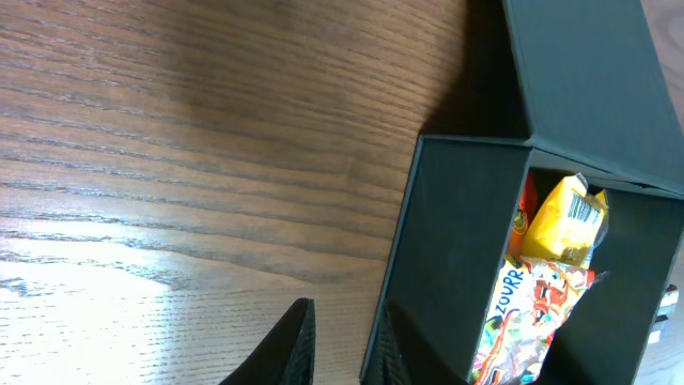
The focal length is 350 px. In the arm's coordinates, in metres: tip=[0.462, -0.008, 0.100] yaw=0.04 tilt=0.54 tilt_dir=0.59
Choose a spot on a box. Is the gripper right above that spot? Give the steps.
Box: pixel (602, 133)
Where the gripper would land: (252, 221)
Gap right in the image ≈ 0.183 m
Gap up in the image ≈ 0.050 m
Image right, in the arm's axes = (cos(yaw), sin(yaw)) = (cos(0.04), sin(0.04)) = (0.999, 0.040)
Image up, in the arm's axes = (-sin(yaw), cos(yaw)) = (-0.040, 0.999)
Move = gap right × image right + gap up × image up = 0.183 × (0.999, 0.040) + 0.050 × (-0.040, 0.999) = (0.181, 0.057) m
Goal = tip + move = (0.462, -0.008) + (0.181, 0.057) = (0.643, 0.049) m
Distance to move = √(0.181² + 0.057²) = 0.190 m
Lined up (within 0.02 m)? 0.190 ≥ 0.02, so no
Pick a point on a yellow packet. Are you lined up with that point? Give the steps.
Yellow packet: pixel (559, 240)
Where the gripper would land: (252, 221)
Gap right in the image ≈ 0.201 m
Gap up in the image ≈ -0.025 m
Image right, in the arm's axes = (cos(yaw), sin(yaw)) = (cos(0.04), sin(0.04)) = (0.999, 0.040)
Image up, in the arm's axes = (-sin(yaw), cos(yaw)) = (-0.040, 0.999)
Move = gap right × image right + gap up × image up = 0.201 × (0.999, 0.040) + (-0.025) × (-0.040, 0.999) = (0.202, -0.017) m
Goal = tip + move = (0.462, -0.008) + (0.202, -0.017) = (0.664, -0.025) m
Distance to move = √(0.202² + (-0.017)²) = 0.203 m
Lined up (within 0.02 m)? 0.203 ≥ 0.02, so no
